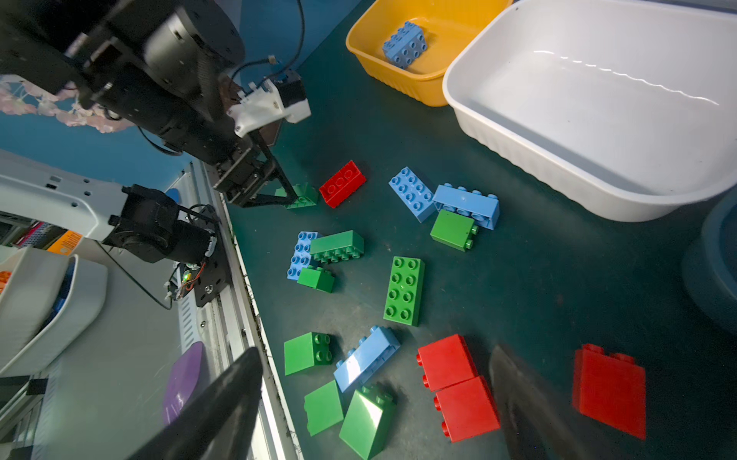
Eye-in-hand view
Relative to the long green lego at (408, 269), which way is the white tub at (595, 88) in the photo: right or left? right
Does the long green lego at (408, 269) have a width above 2 inches? Answer yes or no. no
Suppose the white tub at (595, 88) doesn't move. Would the red lego at (607, 377) have to travel farther from the camera or closer to the camera to reach it? farther
